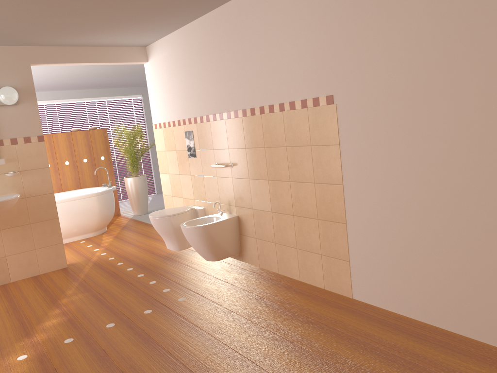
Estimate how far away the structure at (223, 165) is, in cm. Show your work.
Opposite edges: (210, 165), (233, 165)
True span ≈ 20.5 cm
Apparent span = 233 - 210 = 23 px
Focal length ≈ 430 px
Distance from the camera = focal length × true span / apparent span = 430 × 20.5 / 23 = 383.3 cm
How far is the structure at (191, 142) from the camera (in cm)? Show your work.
Opposite edges: (188, 130), (192, 157)
True span ≈ 28.2 cm
Apparent span = √((192 - 188)² + (157 - 130)²) = 27 px
Distance from the camera = focal length × true span / apparent span = 430 × 28.2 / 27 = 449.1 cm
